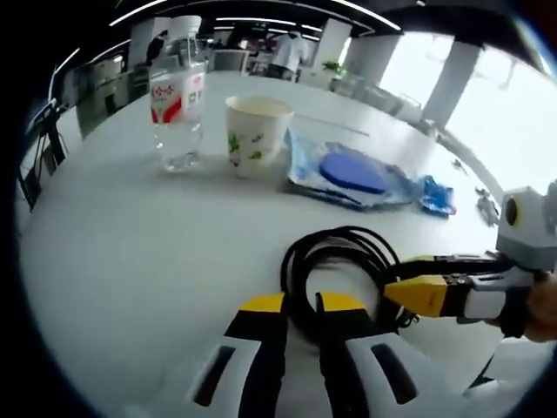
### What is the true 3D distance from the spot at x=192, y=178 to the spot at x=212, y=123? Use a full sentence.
The distance from the spot at x=192, y=178 to the spot at x=212, y=123 is 16.1cm.

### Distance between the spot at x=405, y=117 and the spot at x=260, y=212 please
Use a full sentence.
The spot at x=405, y=117 and the spot at x=260, y=212 sit about 224.0cm from each other.

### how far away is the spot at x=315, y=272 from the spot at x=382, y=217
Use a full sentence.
The actual distance between the spot at x=382, y=217 and the spot at x=315, y=272 is close to 12.7cm.

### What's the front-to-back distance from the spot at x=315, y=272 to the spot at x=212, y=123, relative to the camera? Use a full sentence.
Relative to the camera, the spot at x=212, y=123 is deeper than the spot at x=315, y=272 by 13.1cm.

